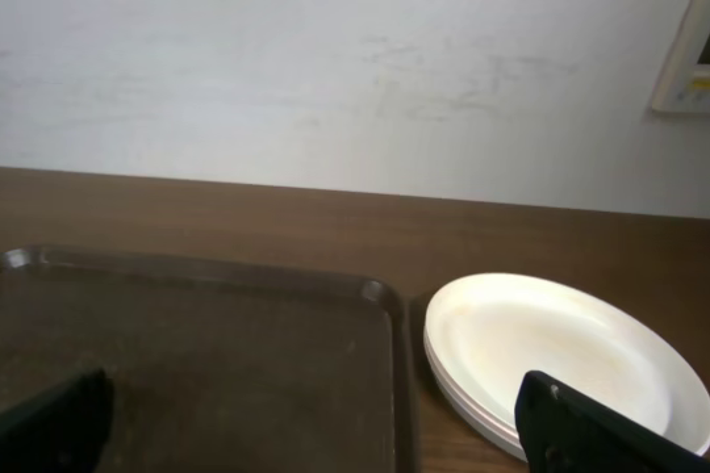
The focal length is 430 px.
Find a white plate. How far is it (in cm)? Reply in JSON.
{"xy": [516, 323], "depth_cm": 36.6}
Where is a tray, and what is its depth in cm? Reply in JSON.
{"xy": [253, 354], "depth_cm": 33.9}
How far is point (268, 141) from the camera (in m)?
0.612
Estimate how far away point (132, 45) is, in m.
0.570
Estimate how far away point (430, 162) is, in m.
0.601
